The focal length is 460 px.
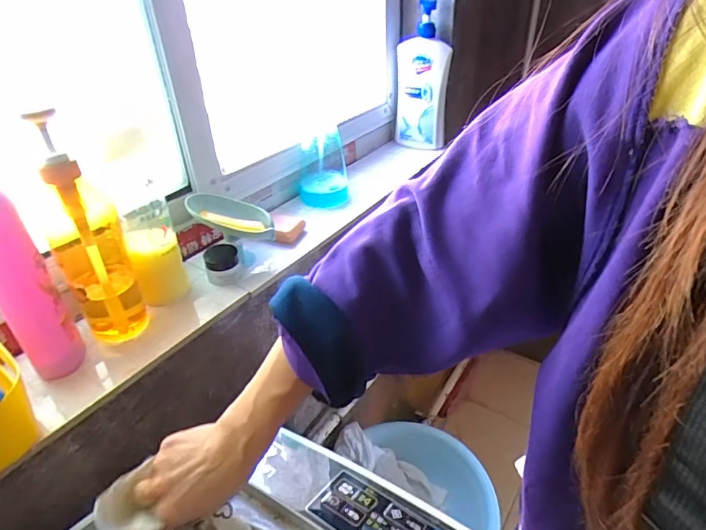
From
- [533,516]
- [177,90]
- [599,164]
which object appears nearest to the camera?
[599,164]

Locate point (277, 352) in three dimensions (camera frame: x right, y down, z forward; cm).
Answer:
(-6.1, 7.1, 37.0)

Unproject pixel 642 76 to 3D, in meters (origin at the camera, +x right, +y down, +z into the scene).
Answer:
(0.118, -0.077, 0.188)

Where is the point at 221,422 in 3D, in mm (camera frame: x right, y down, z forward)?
(-107, 128, 373)

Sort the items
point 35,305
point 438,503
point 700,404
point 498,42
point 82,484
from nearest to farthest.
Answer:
point 700,404 < point 35,305 < point 82,484 < point 438,503 < point 498,42

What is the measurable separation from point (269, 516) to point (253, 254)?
0.335 m

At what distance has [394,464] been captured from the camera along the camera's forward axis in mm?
913

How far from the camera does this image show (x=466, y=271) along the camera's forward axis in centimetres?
29.0

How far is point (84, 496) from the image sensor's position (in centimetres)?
46.5

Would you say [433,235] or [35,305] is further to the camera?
[35,305]

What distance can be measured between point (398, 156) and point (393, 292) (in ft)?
2.217

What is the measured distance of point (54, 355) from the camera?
43.4cm

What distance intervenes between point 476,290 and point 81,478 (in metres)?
0.435

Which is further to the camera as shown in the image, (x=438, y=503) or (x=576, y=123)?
(x=438, y=503)

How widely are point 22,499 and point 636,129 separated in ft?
1.781

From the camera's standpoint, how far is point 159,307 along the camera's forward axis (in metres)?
0.530

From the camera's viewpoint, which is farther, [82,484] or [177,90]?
[177,90]

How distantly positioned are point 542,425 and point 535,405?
14mm

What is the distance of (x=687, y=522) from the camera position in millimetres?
179

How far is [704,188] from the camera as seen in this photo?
0.523 feet

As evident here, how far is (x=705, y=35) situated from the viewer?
0.170m

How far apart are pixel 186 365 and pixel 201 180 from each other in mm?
237

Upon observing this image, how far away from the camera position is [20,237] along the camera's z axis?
1.282 ft
